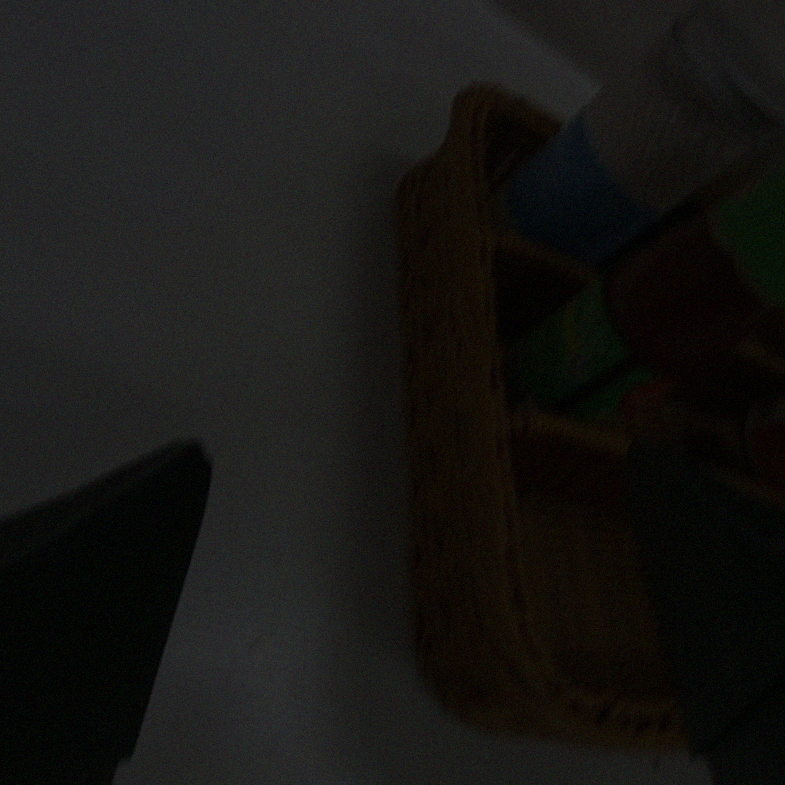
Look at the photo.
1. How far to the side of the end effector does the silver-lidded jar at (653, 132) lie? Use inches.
3.5 right
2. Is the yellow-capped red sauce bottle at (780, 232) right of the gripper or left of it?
right
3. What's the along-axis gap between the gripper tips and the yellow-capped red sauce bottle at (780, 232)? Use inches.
3.7
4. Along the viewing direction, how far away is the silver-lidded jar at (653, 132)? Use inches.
10.8
